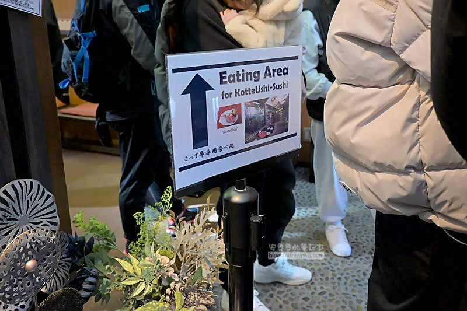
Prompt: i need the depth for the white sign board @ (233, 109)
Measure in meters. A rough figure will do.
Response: 1.5 m

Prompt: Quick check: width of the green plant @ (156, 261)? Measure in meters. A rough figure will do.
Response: 0.4 m

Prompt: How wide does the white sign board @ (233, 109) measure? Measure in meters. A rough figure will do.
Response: 0.3 m

